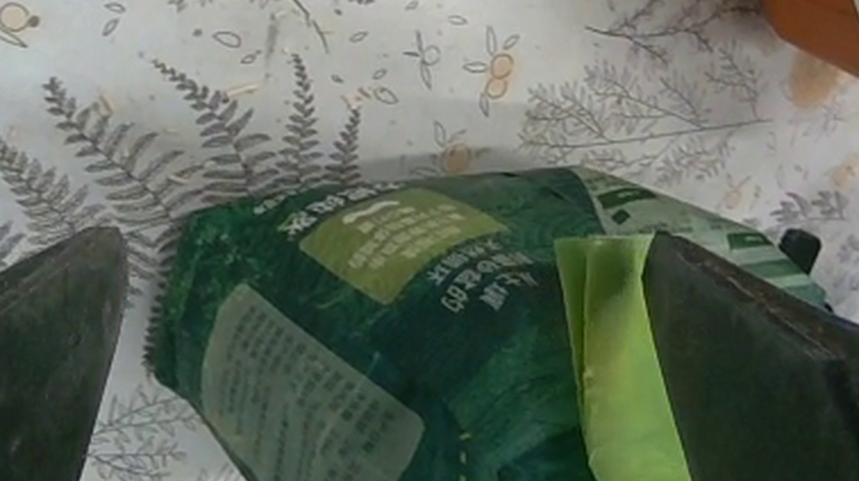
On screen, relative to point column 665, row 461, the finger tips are higher.
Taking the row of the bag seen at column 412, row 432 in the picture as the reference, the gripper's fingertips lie above it.
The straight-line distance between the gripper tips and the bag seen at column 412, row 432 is 0.062 meters.
